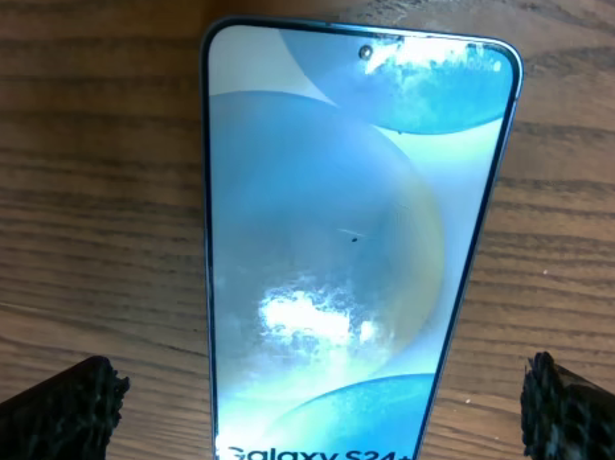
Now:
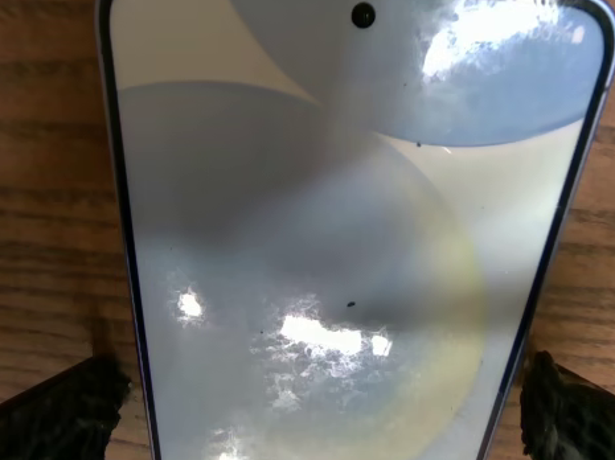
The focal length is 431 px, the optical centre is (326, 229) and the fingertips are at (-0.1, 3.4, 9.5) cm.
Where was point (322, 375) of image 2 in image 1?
[333, 292]
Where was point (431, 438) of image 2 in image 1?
[408, 340]
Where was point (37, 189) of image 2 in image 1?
[140, 162]
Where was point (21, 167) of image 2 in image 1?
[130, 146]
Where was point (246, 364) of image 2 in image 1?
[280, 284]
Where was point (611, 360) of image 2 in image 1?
[535, 287]
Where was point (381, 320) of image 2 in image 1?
[374, 252]
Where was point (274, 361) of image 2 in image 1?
[300, 282]
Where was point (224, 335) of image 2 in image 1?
[266, 263]
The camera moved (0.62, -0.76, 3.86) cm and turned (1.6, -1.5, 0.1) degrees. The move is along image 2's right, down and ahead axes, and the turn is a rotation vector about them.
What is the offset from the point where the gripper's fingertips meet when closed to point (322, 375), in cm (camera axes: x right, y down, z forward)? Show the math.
In image 1: (333, 292)
Lens distortion: small
Corrected for the turn = (333, 292) rotated by (-1.6, 1.5, -0.1) degrees = (344, 304)
Disparity in y = 304 - 375 = -71 px
Pixels from centre = 304 - 229 = 75 px
Depth = (focal length · move down - pixels from centre · move ahead) / disparity = (431 · (-0.76) - 75 · 3.86) / (-71) = (-327.56 - 289.5) / (-71) = -617.06 / (-71) = 8.7 cm
Right of the camera = (x - centre x) · depth / focal length = (322 - 326) · 8.7 / 431 = -0.1 cm
Down from the camera = (y - centre y) · depth / focal length = (375 - 229) · 8.7 / 431 = 2.9 cm
From the fingertips = (right, down, depth) - fingertips = (-0.1, 2.9, 8.7) - (-0.1, 3.4, 9.5) = (0.0, -0.5, -0.8) cm
Between the fingers? yes
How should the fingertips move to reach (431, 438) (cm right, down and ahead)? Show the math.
In image 1: (408, 340)
Lens distortion: small
Corrected for the turn = (408, 340) rotated by (-1.6, 1.5, -0.1) degrees = (421, 353)
Disparity in y = 353 - 438 = -85 px
Pixels from centre = 353 - 229 = 124 px
Depth = (focal length · move down - pixels from centre · move ahead) / disparity = (431 · (-0.76) - 124 · 3.86) / (-85) = (-327.56 - 478.64) / (-85) = -806.2 / (-85) = 9.5 cm
Right of the camera = (x - centre x) · depth / focal length = (431 - 326) · 9.5 / 431 = 2.3 cm
Down from the camera = (y - centre y) · depth / focal length = (438 - 229) · 9.5 / 431 = 4.6 cm
From the fingertips = (right, down, depth) - fingertips = (2.3, 4.6, 9.5) - (-0.1, 3.4, 9.5) = (2.4, 1.2, 0.0) cm
Between the fingers? maybe
